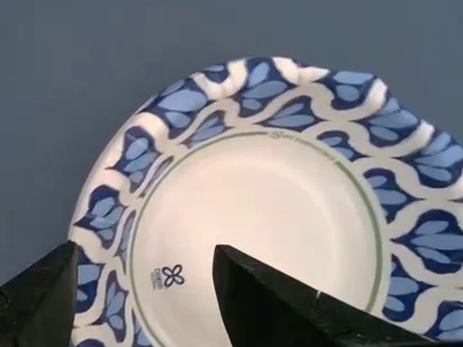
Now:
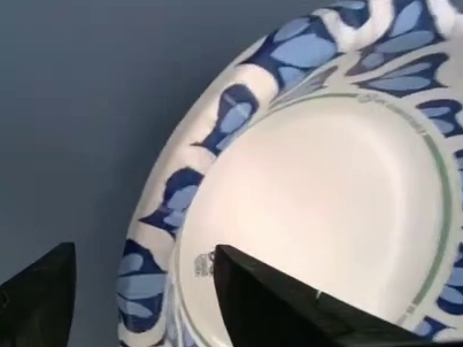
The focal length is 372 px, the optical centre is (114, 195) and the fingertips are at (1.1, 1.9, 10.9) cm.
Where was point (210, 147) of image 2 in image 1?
[120, 170]
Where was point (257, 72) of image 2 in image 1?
[149, 117]
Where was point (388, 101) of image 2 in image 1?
[294, 136]
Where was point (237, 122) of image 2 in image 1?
[138, 151]
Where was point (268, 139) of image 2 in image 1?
[198, 173]
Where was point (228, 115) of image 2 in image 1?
[130, 147]
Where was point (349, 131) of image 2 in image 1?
[270, 162]
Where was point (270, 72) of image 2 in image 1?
[158, 116]
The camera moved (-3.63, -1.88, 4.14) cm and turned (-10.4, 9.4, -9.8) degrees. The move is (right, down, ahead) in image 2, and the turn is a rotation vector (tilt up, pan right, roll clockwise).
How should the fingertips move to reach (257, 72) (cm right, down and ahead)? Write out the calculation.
In image 1: (149, 117)
Lens distortion: small
With the camera's turn undone = (149, 117) rotated by (10.4, -9.4, 9.8) degrees = (108, 46)
Shift in x = 108 − 257 = -149 px
Pixels from centre = 108 − 114 = -6 px
Depth = (focal length × move right − pixels from centre × move ahead) ÷ shift = (372 × (-3.63) − (-6) × 4.14) ÷ (-149) = (-1350.36 − (-24.84)) ÷ (-149) = -1325.52 ÷ (-149) = 8.9 cm
Right of the camera = (x − centre x) × depth ÷ focal length = (257 − 114) × 8.9 ÷ 372 = 3.4 cm
Down from the camera = (y − centre y) × depth ÷ focal length = (72 − 195) × 8.9 ÷ 372 = -2.9 cm
From the fingertips = (right, down, depth) − fingertips = (3.4, -2.9, 8.9) − (1.1, 1.9, 10.9) = (2.3, -4.8, -2.0) cm
Would closing now pinch that exact spot? no
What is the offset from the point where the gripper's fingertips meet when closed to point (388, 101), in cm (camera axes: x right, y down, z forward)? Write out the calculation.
In image 1: (294, 136)
Lens distortion: small
With the camera's turn undone = (294, 136) rotated by (10.4, -9.4, 9.8) degrees = (242, 97)
Shift in x = 242 − 388 = -146 px
Pixels from centre = 242 − 114 = 128 px
Depth = (focal length × move right − pixels from centre × move ahead) ÷ shift = (372 × (-3.63) − 128 × 4.14) ÷ (-146) = (-1350.36 − 529.92) ÷ (-146) = -1880.28 ÷ (-146) = 12.9 cm
Right of the camera = (x − centre x) × depth ÷ focal length = (388 − 114) × 12.9 ÷ 372 = 9.5 cm
Down from the camera = (y − centre y) × depth ÷ focal length = (101 − 195) × 12.9 ÷ 372 = -3.3 cm
From the fingertips = (right, down, depth) − fingertips = (9.5, -3.3, 12.9) − (1.1, 1.9, 10.9) = (8.4, -5.2, 2.0) cm
Would closing now pinch that exact spot? no
